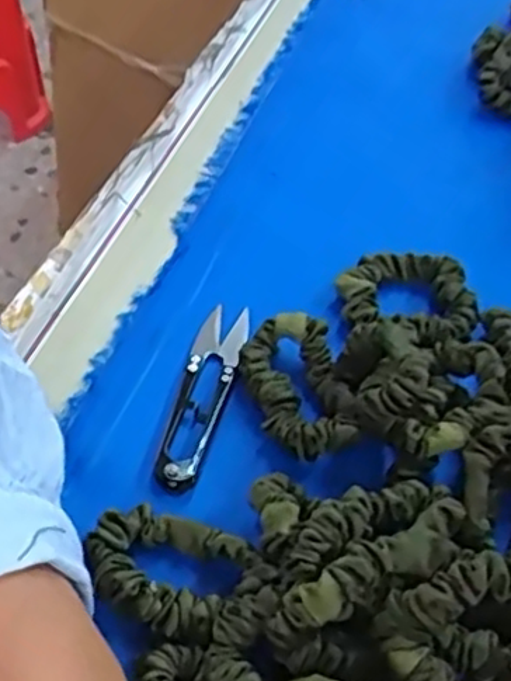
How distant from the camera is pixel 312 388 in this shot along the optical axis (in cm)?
38.6

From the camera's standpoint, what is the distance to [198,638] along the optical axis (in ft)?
0.960

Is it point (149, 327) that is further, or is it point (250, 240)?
point (250, 240)

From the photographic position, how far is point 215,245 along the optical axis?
17.36 inches

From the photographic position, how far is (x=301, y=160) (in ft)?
1.649

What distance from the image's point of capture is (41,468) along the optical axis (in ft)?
0.933

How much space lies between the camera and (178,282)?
41.7cm

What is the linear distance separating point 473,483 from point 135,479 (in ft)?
0.434

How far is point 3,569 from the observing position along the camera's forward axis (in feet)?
0.770

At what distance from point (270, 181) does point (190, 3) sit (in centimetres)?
54.0

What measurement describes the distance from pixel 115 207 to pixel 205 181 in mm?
55

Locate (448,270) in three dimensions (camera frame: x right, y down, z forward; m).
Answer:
(0.090, -0.031, 0.429)

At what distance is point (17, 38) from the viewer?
1443 mm

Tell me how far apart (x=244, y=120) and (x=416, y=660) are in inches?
13.26

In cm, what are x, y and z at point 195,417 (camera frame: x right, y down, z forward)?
(-2.7, 3.4, 36.9)

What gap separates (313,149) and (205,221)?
0.311ft

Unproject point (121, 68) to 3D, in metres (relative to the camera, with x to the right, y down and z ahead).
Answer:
(-0.163, -0.317, 1.044)

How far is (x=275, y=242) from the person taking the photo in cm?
45.2

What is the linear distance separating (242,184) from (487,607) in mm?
266
